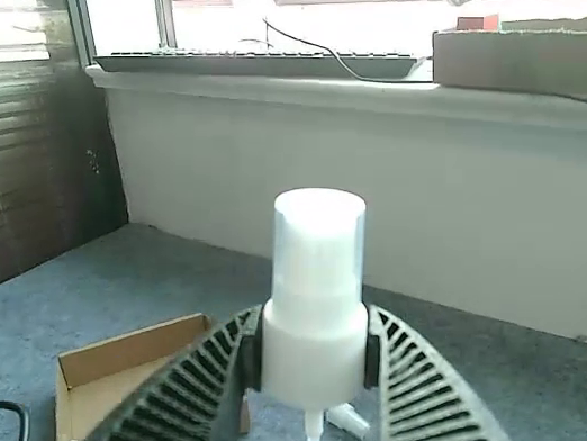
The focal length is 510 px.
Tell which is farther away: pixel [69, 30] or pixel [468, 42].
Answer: pixel [69, 30]
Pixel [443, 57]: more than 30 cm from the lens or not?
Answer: yep
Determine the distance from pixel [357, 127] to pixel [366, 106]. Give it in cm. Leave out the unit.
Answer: 4.7
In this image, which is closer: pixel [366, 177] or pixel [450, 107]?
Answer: pixel [450, 107]
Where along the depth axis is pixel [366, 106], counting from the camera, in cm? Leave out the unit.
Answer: 53.4
